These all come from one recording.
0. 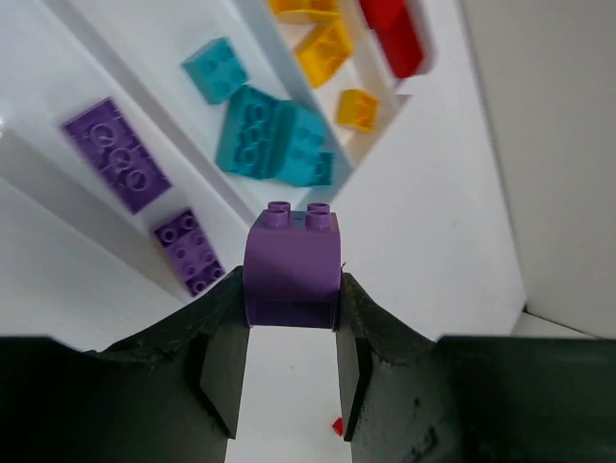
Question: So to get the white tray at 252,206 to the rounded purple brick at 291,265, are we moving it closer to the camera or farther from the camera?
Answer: closer

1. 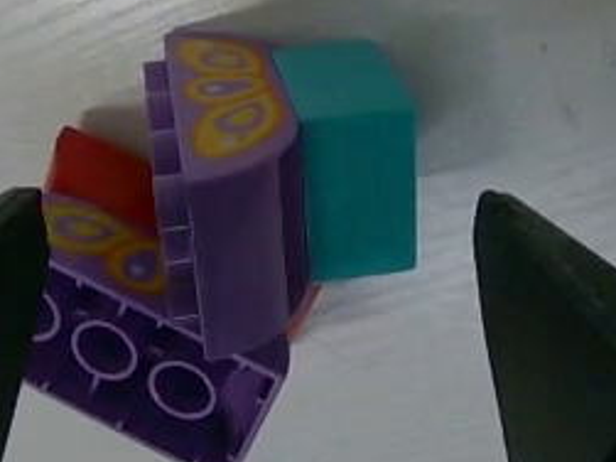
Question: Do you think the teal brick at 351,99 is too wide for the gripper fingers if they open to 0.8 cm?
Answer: yes

